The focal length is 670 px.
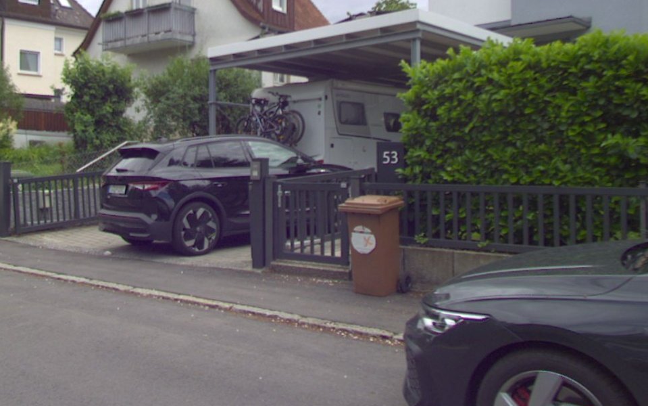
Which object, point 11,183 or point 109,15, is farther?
point 109,15

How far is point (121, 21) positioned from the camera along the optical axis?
22679 millimetres

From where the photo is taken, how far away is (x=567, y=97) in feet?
21.3

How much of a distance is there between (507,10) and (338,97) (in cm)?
662

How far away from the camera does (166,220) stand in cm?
867

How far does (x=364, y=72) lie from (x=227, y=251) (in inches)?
298

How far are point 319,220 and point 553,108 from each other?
338 cm

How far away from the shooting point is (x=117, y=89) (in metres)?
15.5

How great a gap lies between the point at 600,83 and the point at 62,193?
11274 millimetres

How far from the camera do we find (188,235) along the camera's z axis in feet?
29.3

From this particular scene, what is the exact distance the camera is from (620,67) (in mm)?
6301

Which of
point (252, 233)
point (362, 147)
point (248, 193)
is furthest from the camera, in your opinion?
point (362, 147)

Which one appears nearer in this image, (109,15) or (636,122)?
(636,122)

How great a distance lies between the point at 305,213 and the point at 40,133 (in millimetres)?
20917

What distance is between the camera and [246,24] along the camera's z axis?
21421 millimetres

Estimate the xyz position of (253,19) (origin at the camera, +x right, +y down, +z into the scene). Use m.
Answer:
(-2.23, -5.70, 21.19)

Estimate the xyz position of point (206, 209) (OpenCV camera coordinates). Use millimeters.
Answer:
(-1600, 93, 9130)

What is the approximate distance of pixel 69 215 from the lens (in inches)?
464

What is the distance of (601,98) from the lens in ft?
20.8

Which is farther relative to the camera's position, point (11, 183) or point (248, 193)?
point (11, 183)

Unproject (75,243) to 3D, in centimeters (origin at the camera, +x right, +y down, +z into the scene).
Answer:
(-401, 67, 1053)

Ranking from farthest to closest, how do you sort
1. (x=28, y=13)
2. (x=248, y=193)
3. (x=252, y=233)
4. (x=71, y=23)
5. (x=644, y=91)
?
1. (x=71, y=23)
2. (x=28, y=13)
3. (x=252, y=233)
4. (x=248, y=193)
5. (x=644, y=91)

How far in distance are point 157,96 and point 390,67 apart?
6.18 metres
